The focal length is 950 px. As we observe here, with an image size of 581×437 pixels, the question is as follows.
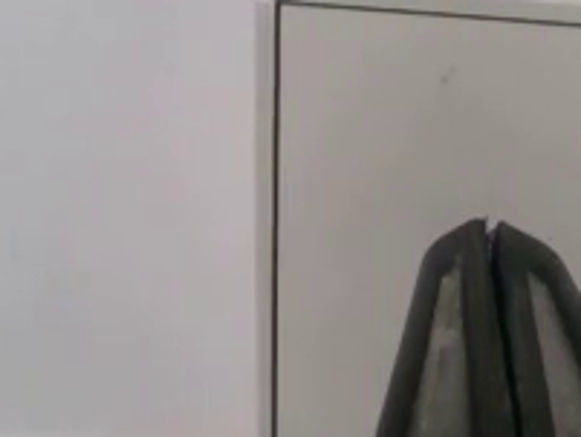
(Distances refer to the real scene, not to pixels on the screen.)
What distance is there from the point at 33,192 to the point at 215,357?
259mm

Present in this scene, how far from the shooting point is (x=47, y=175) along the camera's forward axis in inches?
34.91

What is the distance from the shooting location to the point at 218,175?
0.88 metres

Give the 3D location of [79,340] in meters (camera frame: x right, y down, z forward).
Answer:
(-0.217, 0.128, 1.014)

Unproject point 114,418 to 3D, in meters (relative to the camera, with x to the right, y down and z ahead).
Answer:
(-0.197, 0.226, 1.087)

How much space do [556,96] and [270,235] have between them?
17.4 cm

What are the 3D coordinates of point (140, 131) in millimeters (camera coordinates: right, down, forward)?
(-128, -74, 854)

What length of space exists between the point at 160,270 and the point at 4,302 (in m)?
0.16

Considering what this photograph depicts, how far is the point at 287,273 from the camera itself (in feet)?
1.84

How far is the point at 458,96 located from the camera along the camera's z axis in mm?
491

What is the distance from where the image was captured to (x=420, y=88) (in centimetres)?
48.7

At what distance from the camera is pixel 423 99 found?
0.49 meters

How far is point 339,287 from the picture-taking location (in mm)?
569

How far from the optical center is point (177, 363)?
3.369 ft

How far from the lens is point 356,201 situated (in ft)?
1.74

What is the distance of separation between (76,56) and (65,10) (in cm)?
4.0

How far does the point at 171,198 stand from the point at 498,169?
43.6cm

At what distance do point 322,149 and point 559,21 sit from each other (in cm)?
13.8
